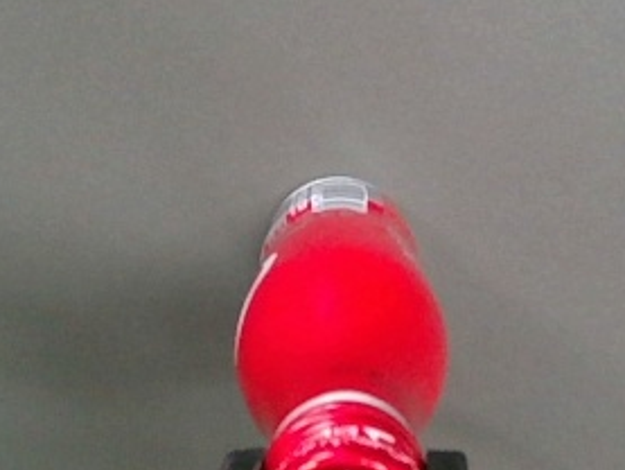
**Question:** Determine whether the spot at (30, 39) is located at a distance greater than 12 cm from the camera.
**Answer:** Yes.

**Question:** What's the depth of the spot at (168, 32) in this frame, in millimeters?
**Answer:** Around 299 mm.

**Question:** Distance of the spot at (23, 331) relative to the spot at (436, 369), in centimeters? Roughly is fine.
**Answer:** Around 19 cm.

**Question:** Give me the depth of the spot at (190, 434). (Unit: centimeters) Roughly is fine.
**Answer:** Around 33 cm.

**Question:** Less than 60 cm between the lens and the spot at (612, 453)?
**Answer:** Yes.

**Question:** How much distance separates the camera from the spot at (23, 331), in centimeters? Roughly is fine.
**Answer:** Around 32 cm.

